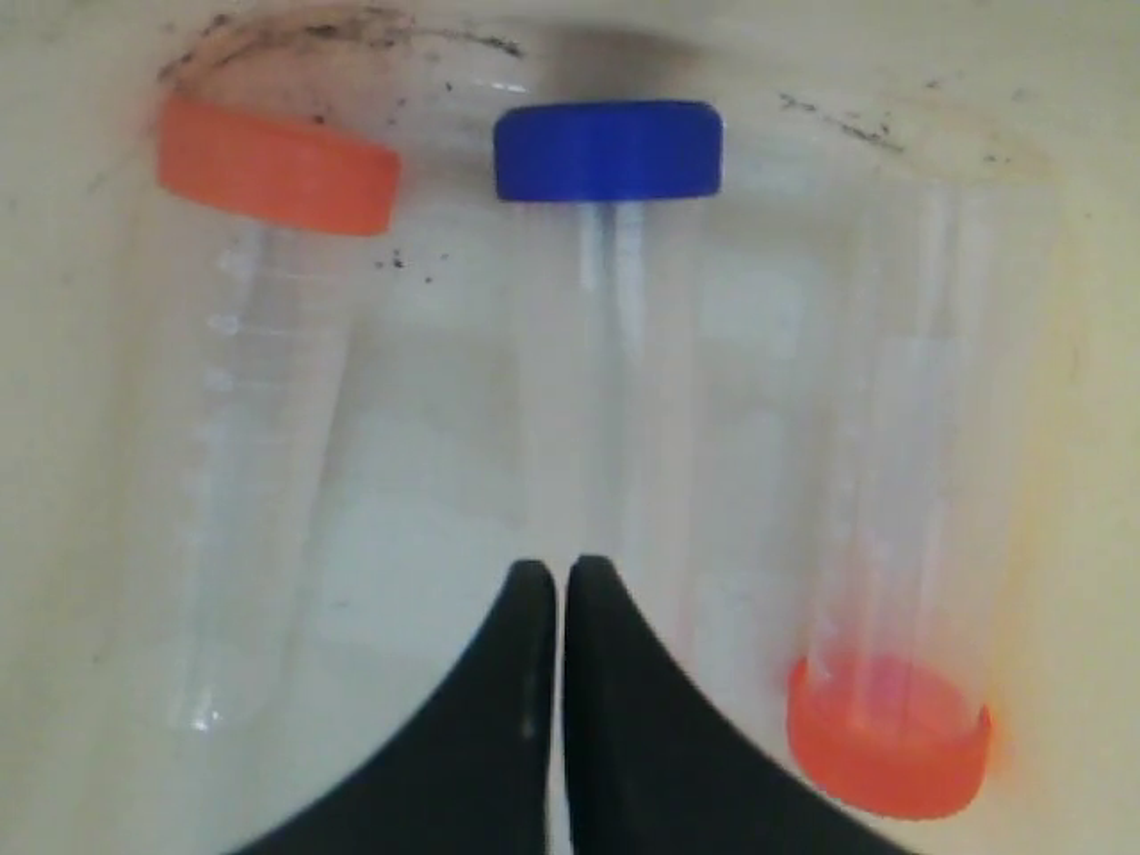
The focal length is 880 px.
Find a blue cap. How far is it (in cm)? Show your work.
Position in the image: (595, 150)
Edge pixels: (495, 154), (721, 149)
Span in the image = √((721 − 495)² + (154 − 149)²) = 226 px
Actual span ≈ 3.5 cm
Distance = focal length × actual span / span in the image = 880 × 3.5 / 226 = 13.6 cm
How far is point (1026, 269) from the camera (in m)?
0.158
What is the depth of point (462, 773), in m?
0.069
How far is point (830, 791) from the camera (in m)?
0.161
